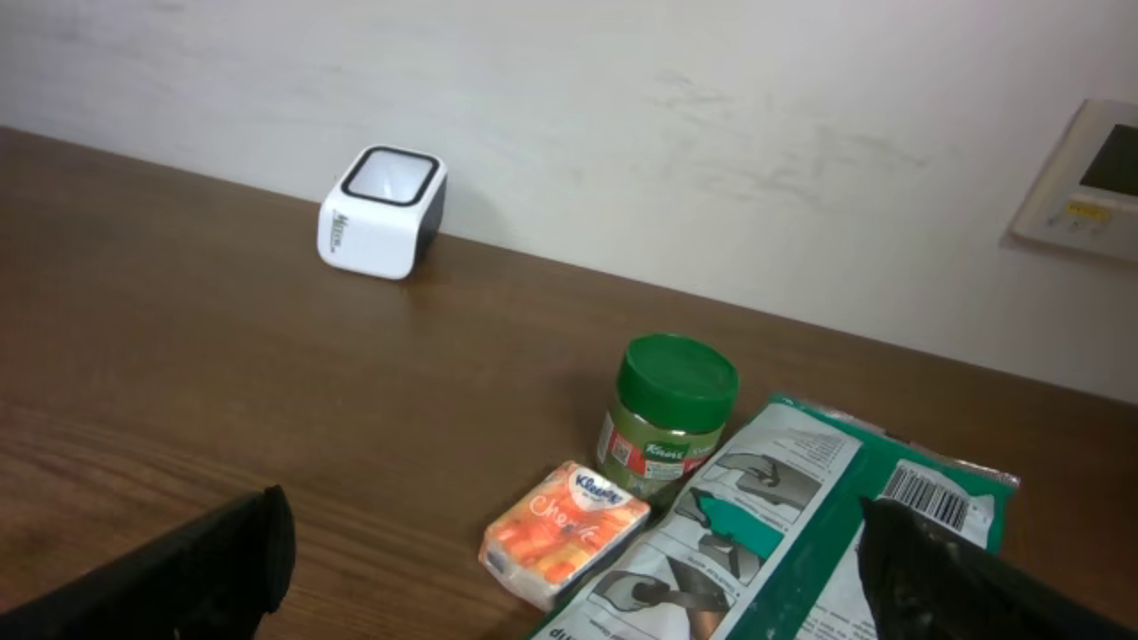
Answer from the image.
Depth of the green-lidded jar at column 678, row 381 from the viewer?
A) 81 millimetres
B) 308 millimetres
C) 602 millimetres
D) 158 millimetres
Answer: B)
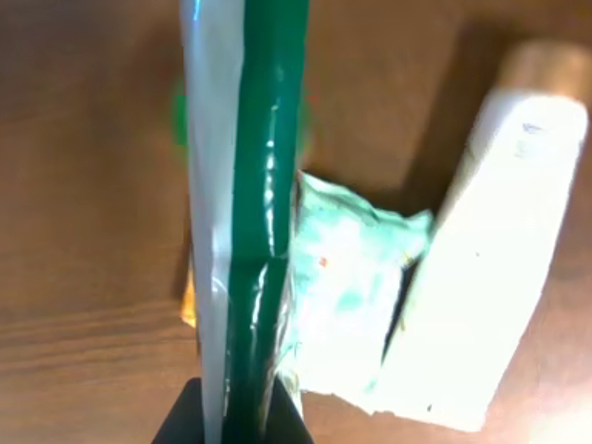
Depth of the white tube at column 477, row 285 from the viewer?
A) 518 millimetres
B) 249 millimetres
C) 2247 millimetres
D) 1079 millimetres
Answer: B)
